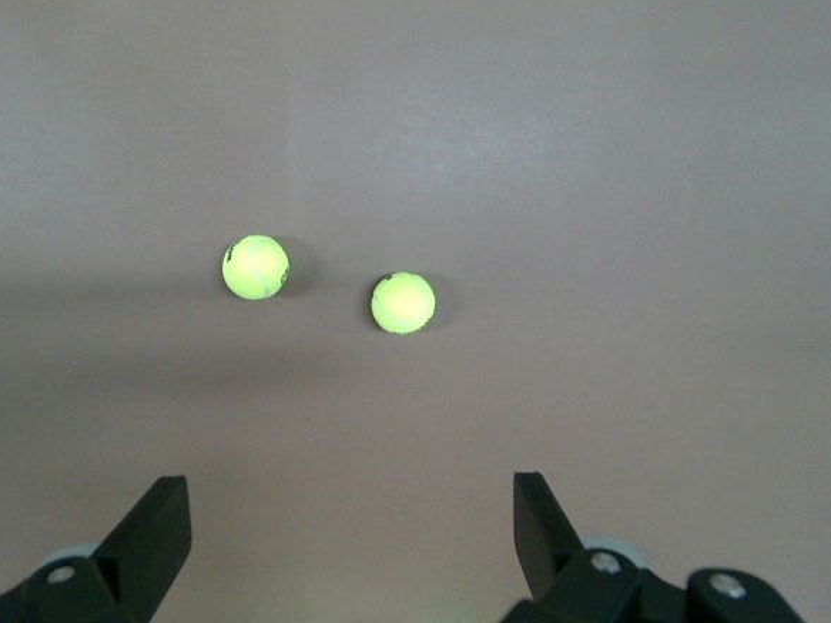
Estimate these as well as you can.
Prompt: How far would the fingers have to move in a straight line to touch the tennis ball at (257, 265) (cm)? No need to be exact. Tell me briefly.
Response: 41 centimeters from the fingertips.

